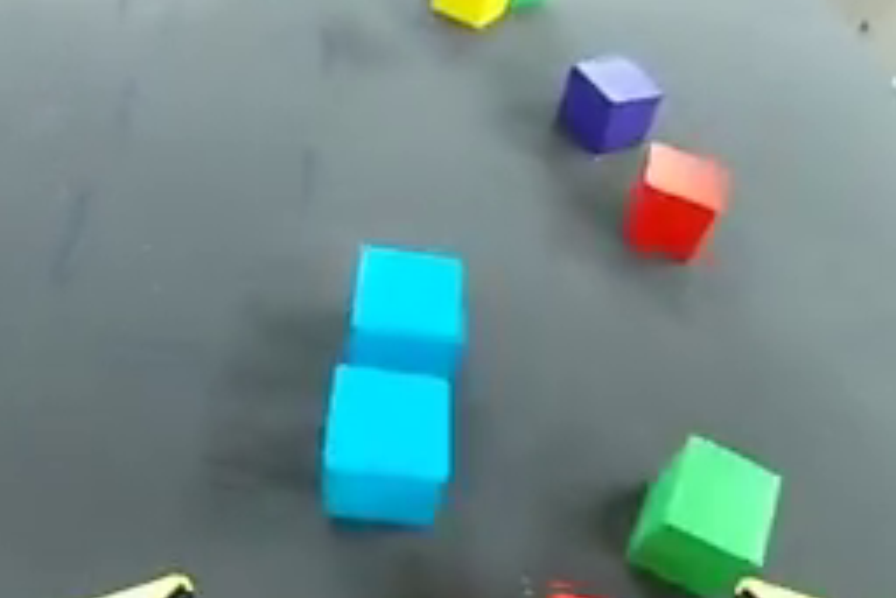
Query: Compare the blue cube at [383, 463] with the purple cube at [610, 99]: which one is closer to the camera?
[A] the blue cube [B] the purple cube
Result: A
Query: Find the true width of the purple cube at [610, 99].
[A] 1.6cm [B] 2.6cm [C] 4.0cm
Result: C
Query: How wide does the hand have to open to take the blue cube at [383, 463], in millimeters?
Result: 30mm
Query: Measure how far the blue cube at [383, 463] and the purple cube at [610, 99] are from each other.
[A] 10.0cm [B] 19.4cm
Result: B
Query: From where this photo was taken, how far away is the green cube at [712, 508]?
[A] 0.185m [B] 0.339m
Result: A
